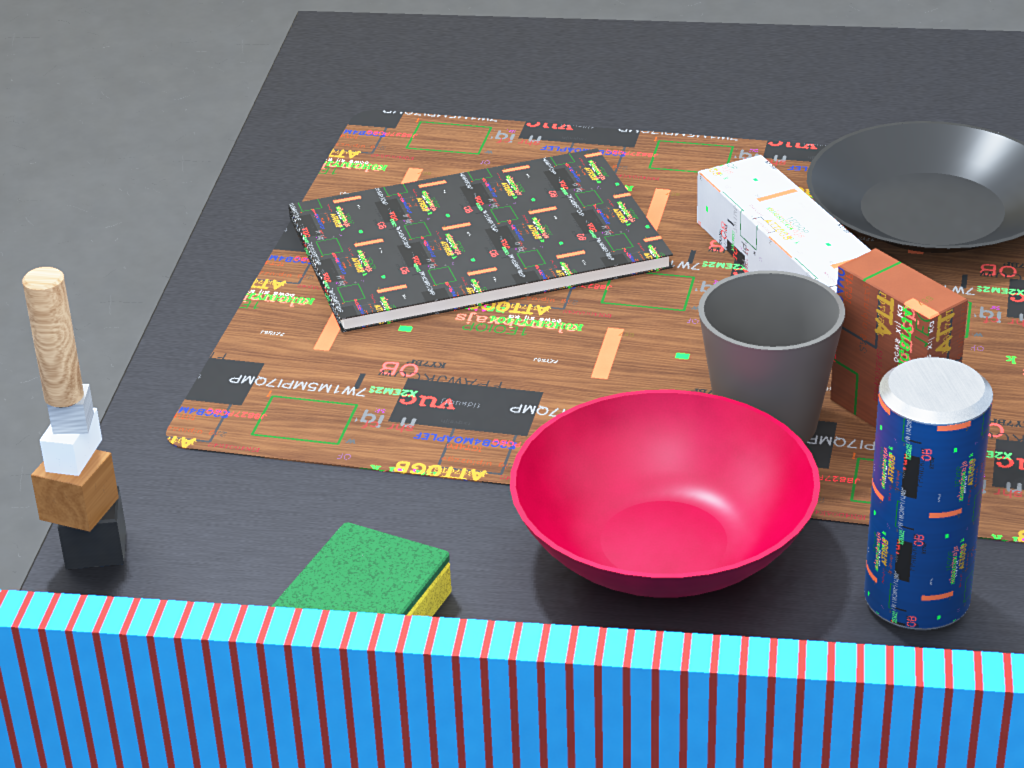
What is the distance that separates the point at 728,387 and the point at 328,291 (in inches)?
11.13

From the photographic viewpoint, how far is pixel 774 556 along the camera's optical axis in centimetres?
110.9

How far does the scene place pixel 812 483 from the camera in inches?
45.14

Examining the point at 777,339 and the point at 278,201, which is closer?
the point at 777,339

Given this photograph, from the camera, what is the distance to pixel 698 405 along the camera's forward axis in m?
1.212

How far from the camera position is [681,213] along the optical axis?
1.456 m

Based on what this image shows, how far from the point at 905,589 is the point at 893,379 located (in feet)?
0.360

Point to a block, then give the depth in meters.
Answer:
(70, 449), 1.136 meters

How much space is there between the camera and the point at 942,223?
4.683ft

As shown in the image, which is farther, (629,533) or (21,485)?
(21,485)

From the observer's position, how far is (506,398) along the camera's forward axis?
50.87 inches

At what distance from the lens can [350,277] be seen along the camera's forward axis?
4.548 feet

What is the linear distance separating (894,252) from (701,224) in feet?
0.407

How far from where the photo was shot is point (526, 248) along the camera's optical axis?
140.7 centimetres

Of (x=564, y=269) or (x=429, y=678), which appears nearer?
(x=429, y=678)

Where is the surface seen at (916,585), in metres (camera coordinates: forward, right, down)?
(1.097, 0.198, 0.098)

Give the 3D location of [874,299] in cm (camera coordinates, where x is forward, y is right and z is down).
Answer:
(121.4, 19.6, -4.6)

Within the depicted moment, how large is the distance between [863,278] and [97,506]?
0.426 metres
